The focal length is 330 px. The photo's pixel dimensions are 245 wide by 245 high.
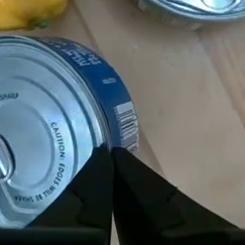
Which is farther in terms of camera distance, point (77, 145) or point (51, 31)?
point (51, 31)

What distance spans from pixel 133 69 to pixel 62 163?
6.7 cm

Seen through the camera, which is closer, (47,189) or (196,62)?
(47,189)

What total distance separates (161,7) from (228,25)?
4.5 cm

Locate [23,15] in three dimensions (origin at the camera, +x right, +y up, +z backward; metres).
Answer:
(-0.038, 0.041, -0.119)

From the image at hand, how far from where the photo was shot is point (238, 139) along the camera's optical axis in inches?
6.60

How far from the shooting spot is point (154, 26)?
15.9 cm

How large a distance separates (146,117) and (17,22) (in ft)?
0.26

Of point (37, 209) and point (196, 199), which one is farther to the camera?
point (196, 199)

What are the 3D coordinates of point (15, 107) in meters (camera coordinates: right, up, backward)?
(-0.041, 0.006, -0.120)

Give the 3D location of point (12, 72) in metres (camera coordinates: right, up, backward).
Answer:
(-0.041, 0.019, -0.117)

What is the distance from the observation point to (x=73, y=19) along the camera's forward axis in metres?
0.16

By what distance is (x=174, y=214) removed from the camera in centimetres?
6.6

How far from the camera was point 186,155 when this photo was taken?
169mm

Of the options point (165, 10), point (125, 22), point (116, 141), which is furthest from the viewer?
point (125, 22)

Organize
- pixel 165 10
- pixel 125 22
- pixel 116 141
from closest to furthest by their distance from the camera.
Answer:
pixel 116 141
pixel 165 10
pixel 125 22

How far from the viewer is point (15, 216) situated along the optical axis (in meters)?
0.13

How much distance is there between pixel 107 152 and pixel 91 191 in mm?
29

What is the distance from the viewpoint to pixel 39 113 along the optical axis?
117mm

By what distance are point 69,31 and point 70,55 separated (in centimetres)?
5.0

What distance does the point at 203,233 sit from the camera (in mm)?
46

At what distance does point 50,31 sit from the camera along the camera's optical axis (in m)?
0.16
